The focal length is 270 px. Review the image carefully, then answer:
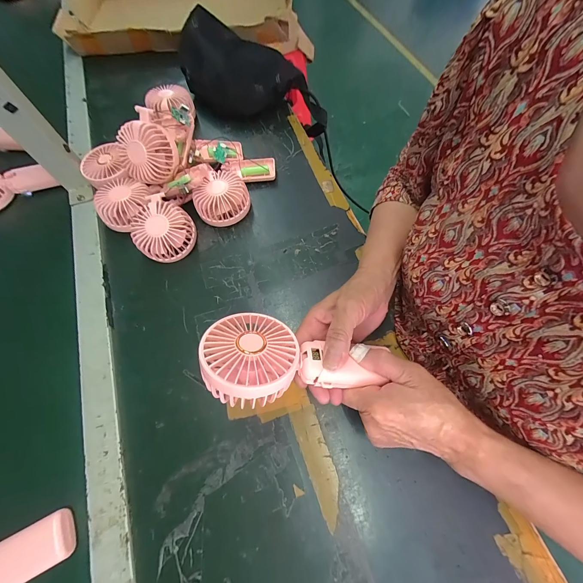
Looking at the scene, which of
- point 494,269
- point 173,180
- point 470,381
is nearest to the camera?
point 494,269

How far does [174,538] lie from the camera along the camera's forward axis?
0.941 feet

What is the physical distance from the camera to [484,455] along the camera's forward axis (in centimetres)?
21.1

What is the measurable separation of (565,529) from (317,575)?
0.712ft

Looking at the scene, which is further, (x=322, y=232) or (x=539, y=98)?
(x=322, y=232)

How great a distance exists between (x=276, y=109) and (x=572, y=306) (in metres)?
0.583

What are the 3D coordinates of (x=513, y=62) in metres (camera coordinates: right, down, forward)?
(0.147, -0.152, 0.180)

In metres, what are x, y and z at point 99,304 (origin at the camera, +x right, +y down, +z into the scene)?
(-0.277, 0.019, 0.392)

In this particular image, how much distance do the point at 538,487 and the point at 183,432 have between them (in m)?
0.338

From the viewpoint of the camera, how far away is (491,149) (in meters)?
0.195

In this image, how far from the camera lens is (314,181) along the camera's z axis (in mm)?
475

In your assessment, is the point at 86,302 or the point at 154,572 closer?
the point at 154,572

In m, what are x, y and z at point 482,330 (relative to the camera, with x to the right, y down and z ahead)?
(0.157, 0.032, 0.223)

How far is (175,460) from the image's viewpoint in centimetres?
31.6

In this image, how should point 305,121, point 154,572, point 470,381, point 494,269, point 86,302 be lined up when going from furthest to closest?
point 305,121, point 86,302, point 154,572, point 470,381, point 494,269

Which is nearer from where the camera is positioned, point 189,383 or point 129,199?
point 189,383

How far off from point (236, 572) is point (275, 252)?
0.375m

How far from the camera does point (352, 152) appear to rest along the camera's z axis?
5.293 feet

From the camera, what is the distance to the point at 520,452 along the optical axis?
0.213 metres

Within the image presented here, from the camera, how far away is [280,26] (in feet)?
2.061

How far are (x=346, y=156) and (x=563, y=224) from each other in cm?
162.5

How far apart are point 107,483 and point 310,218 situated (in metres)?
0.433

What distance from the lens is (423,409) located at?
22.0 cm
